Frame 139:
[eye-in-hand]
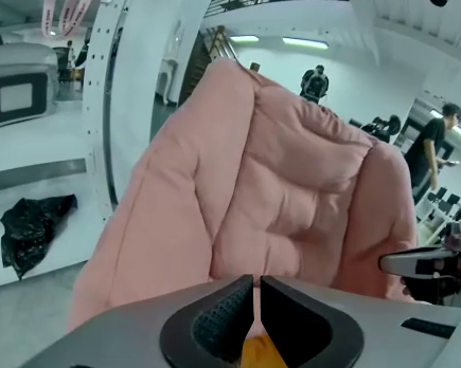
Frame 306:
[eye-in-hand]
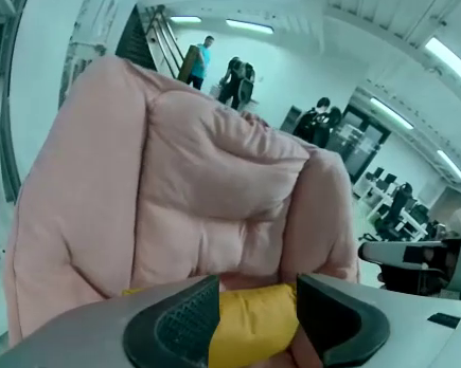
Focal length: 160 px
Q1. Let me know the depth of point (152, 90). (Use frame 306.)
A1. About 0.258 m.

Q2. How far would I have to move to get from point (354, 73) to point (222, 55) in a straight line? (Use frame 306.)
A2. About 2.918 m.

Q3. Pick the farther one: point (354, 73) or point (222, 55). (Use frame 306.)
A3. Point (222, 55) is farther.

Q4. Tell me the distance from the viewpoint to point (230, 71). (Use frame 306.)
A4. Estimated at 2.740 m.

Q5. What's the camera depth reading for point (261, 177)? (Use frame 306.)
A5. It's roughly 0.325 m from the lens.

